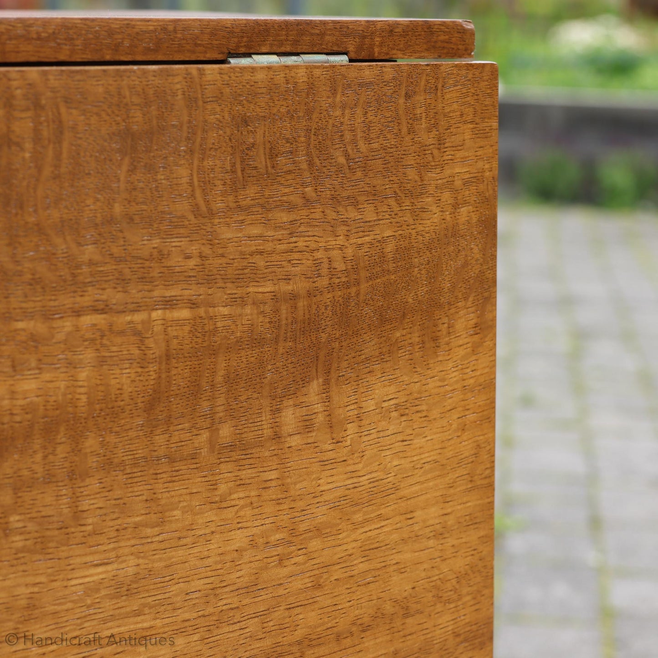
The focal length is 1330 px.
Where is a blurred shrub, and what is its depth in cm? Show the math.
Location: (551, 177)
Edge pixels: (518, 172), (582, 181)
Apparent span = √((582 − 518)² + (181 − 172)²) = 65 px
Actual span ≈ 22.9 cm
Depth = focal length × actual span / apparent span = 1330 × 22.9 / 65 = 468.6 cm
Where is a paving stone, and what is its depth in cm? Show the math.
Location: (548, 590)
Edge pixels: (502, 585), (597, 597)
Apparent span = √((597 − 502)² + (597 − 585)²) = 96 px
Actual span ≈ 17.3 cm
Depth = focal length × actual span / apparent span = 1330 × 17.3 / 96 = 239.7 cm
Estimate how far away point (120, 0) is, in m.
3.33
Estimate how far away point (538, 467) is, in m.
2.74
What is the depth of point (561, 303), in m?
3.62
